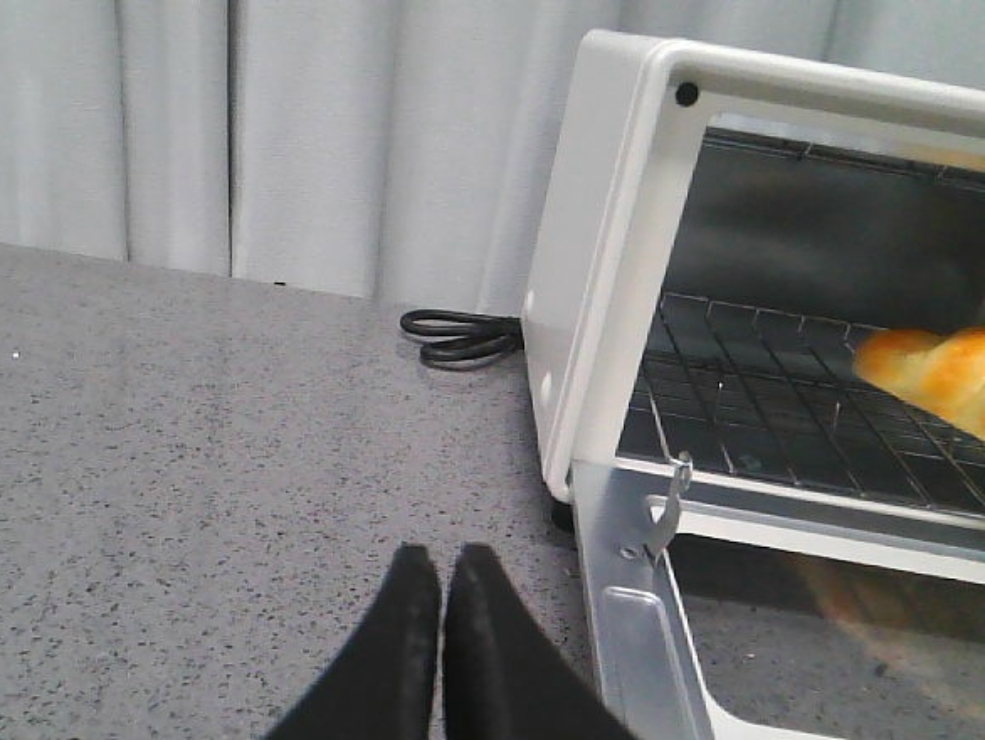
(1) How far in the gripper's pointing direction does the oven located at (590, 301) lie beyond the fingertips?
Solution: 206 millimetres
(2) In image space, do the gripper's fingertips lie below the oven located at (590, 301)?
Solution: yep
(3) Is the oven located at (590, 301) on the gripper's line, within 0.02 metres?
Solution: nope
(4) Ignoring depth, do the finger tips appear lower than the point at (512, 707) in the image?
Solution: nope
